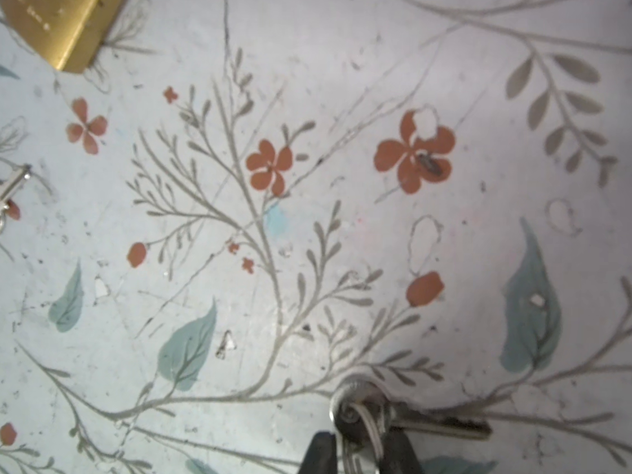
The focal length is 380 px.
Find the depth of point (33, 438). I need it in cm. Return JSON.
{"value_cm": 15.3}
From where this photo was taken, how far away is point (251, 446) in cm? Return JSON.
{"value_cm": 11.4}
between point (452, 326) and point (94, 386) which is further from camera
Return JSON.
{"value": "point (94, 386)"}
